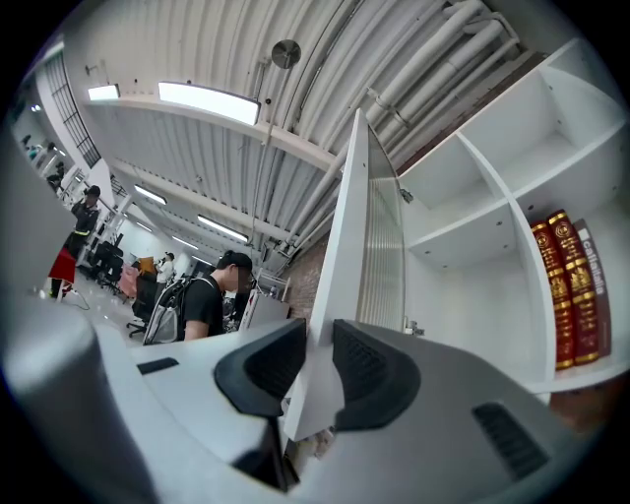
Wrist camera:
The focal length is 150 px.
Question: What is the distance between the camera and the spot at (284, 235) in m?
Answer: 3.19

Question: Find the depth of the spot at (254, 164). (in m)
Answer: 1.80

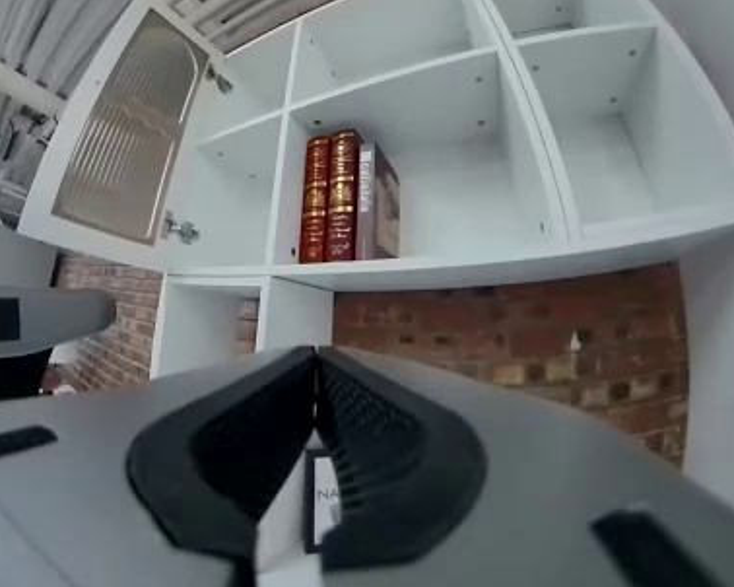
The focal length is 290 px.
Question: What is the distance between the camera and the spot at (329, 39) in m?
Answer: 0.56

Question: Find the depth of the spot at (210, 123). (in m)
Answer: 0.59

